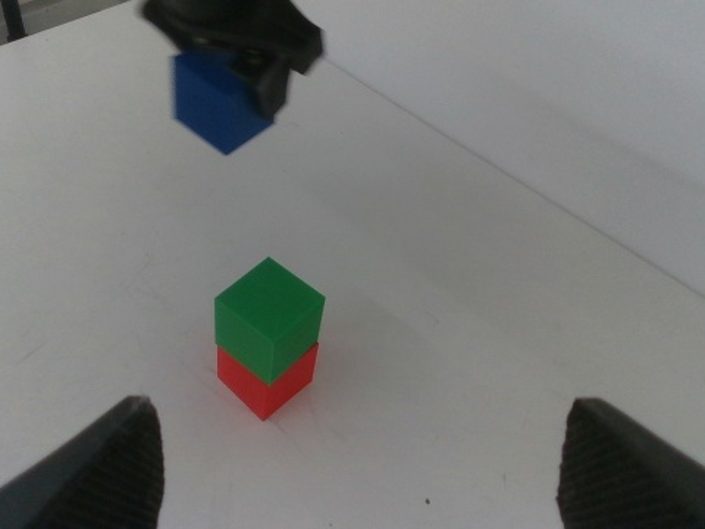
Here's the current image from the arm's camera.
### If I'm looking through this camera, how far away is the spot at pixel (397, 398) (cm)? Number only.
50.5

### distance from the spot at pixel (397, 398) to the spot at pixel (464, 62) (cm)? Number only.
35.6

### is the spot at pixel (464, 62) closer than 47 centimetres to the camera
nope

### How far away from the viewer does the spot at pixel (635, 191) sit (cm)? Number only.
62.5

### quick q: the spot at pixel (398, 150) under 54 centimetres from the cam?
nope

### I'd like to know the distance between the spot at pixel (68, 319) and the spot at pixel (635, 191). I need it in cm. Number only.
50.5

### Check which of the spot at pixel (176, 303) and the spot at pixel (626, 262) is farther from the camera.
spot at pixel (626, 262)

